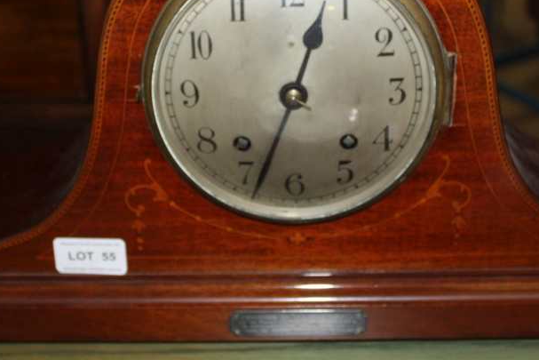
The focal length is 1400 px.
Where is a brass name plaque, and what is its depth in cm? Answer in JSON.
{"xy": [298, 323], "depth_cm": 75.1}
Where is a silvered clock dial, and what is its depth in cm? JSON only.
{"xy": [297, 81], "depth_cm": 70.4}
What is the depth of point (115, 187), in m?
0.741
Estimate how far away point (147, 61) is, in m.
0.705
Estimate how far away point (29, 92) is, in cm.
111.6
